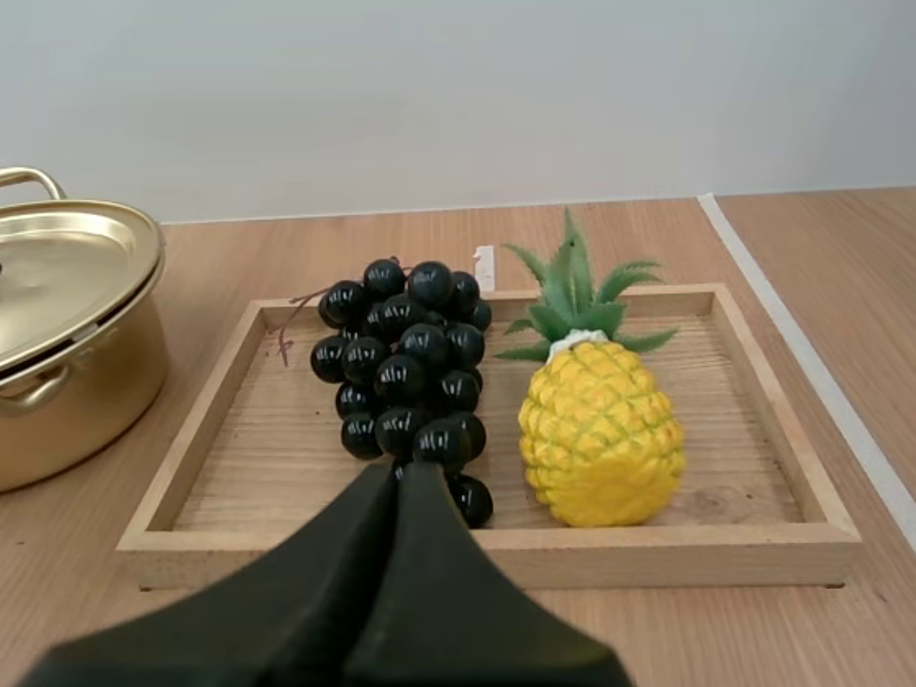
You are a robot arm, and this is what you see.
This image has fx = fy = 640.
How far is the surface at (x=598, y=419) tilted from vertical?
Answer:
71°
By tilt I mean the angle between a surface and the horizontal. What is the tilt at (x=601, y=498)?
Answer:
89°
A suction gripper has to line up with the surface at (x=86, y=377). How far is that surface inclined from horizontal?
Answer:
75°
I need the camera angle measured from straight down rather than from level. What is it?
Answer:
52°
